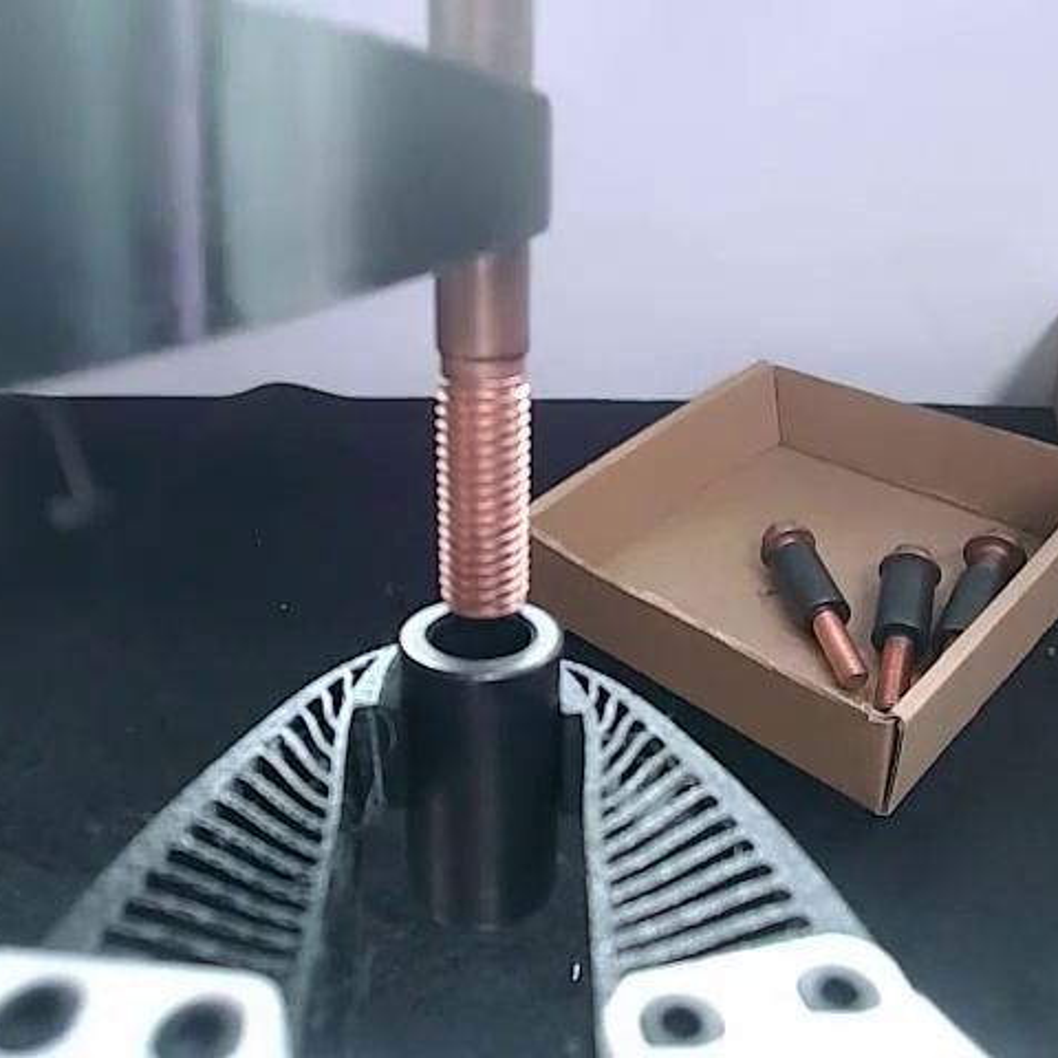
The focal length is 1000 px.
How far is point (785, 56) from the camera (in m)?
0.409
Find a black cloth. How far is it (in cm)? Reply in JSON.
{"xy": [25, 684], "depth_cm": 40.9}
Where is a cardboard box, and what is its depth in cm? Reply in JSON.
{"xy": [649, 567], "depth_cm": 40.3}
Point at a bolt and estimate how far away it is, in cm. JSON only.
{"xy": [805, 585], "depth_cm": 35.2}
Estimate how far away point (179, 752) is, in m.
0.363
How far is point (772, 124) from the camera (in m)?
0.426
